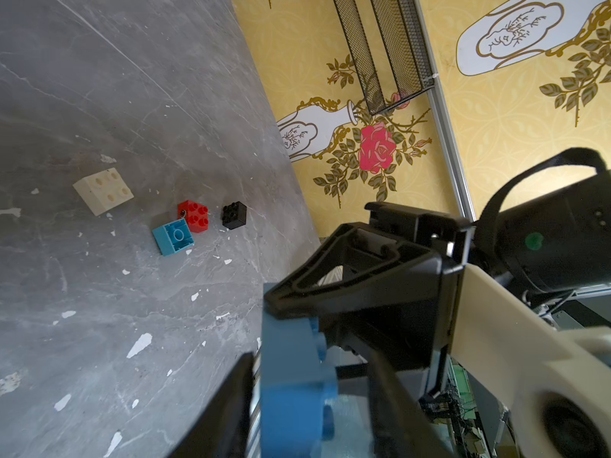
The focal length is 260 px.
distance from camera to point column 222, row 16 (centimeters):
58.6
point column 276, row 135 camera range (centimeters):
68.3
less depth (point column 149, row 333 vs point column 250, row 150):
point column 149, row 333
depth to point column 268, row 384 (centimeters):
7.2
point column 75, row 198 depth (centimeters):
23.4
